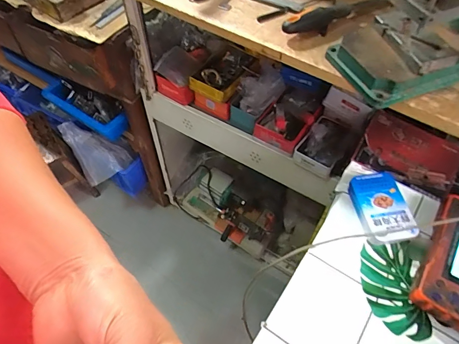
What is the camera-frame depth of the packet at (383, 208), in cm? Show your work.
Edge pixels: (366, 174), (397, 242)
True span across the view ≈ 10.6 cm
Span in pixels = √((397 - 366)² + (242 - 174)²) = 75 px
Focal length ≈ 350 px
Depth = focal length · true span / span in pixels = 350 · 10.6 / 75 = 49.5 cm
